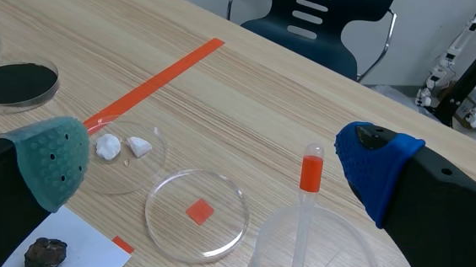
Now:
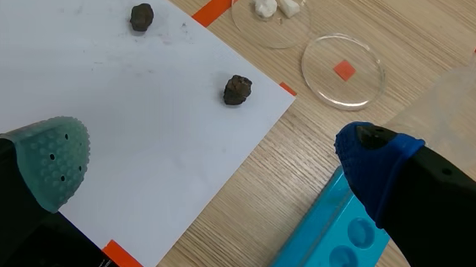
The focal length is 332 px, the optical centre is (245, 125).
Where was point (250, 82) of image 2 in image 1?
[63, 245]
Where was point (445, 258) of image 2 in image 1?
on the gripper
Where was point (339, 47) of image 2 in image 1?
[196, 184]
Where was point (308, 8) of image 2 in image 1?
[164, 144]
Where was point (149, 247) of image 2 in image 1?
out of view
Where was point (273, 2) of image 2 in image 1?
[116, 142]
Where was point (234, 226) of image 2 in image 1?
out of view
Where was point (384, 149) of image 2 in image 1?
on the gripper
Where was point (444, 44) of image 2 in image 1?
hidden
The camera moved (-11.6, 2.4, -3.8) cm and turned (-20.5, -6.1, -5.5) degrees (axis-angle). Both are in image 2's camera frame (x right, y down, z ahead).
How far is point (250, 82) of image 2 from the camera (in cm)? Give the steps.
Match in image 1: (63, 245)
Lens distortion: small
Corrected for the turn = (63, 245) rotated by (20.5, 6.1, 5.5) degrees = (110, 104)
Shift in x = 110 − 250 = -140 px
Pixels from centre = 110 − 245 = -135 px
Depth = (focal length × move right − pixels from centre × move ahead) / shift = (332 × (-11.6) − (-135) × (-3.8)) / (-140) = (-3851.2 − 513) / (-140) = -4364.2 / (-140) = 31.2 cm
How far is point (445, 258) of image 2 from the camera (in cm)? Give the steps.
Match in image 1: it moves with the camera, so can't triangulate
Depth by eye ≈ 7.5 cm
